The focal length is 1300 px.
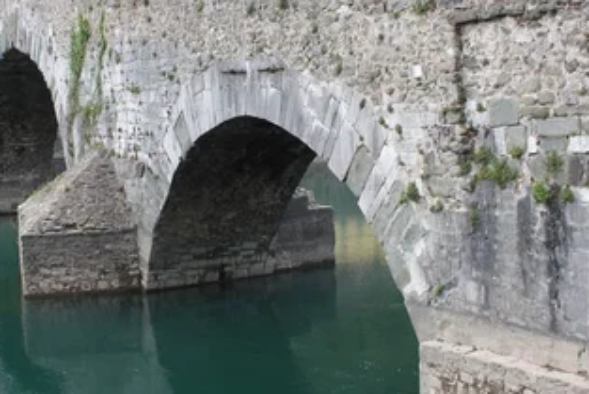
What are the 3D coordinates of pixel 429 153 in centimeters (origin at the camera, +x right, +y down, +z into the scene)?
(92, -30, 887)

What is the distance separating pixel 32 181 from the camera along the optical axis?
2166 cm

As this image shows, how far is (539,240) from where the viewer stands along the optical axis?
8059mm

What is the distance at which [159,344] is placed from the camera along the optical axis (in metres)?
12.9

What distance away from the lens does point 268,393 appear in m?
11.4

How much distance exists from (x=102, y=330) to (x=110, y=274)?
93cm

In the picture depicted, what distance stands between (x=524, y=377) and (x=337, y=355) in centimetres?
426

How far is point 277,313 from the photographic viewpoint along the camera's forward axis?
13.9 metres

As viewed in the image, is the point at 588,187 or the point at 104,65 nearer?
the point at 588,187

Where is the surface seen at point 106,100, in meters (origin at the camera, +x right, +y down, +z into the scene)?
(-2.10, -1.07, 14.40)

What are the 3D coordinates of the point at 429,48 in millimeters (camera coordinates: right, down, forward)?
(913, -1001, 8738)

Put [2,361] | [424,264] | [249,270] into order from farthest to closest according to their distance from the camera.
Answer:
[249,270]
[2,361]
[424,264]

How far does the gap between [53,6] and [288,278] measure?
444 cm

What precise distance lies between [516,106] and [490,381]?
181cm

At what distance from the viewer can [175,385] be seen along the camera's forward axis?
1181cm

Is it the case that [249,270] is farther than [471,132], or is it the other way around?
[249,270]

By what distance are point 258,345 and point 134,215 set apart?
2.25 meters

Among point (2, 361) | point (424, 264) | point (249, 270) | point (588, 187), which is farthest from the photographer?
point (249, 270)

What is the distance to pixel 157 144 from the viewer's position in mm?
13255

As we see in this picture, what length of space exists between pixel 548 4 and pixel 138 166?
6.85 metres

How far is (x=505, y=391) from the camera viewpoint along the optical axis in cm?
840

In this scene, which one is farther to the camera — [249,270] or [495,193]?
[249,270]

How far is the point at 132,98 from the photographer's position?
1372cm
